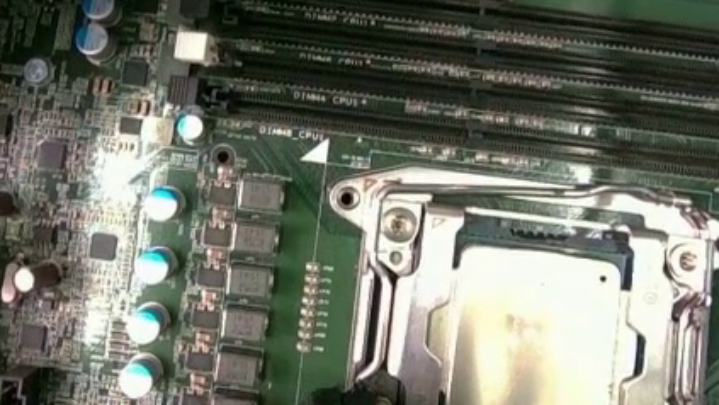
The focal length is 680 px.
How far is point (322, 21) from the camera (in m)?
0.17
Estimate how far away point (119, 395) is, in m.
0.17
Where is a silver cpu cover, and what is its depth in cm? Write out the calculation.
Pixel: (554, 334)
Edges: (357, 322), (704, 354)
Span in pixels = √((704 − 357)² + (354 − 322)²) = 348 px
Actual span ≈ 8.3 cm
Distance from the camera = focal length × actual span ÷ span in pixels = 680 × 8.3 ÷ 348 = 16.2 cm
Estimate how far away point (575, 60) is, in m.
0.17
